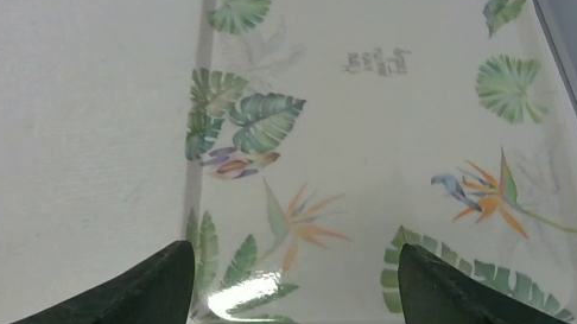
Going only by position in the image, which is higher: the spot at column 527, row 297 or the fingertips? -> the fingertips
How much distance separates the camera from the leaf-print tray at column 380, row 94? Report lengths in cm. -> ~40.2 cm
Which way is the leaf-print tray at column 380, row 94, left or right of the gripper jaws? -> right
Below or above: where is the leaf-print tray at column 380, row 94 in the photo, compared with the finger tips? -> above
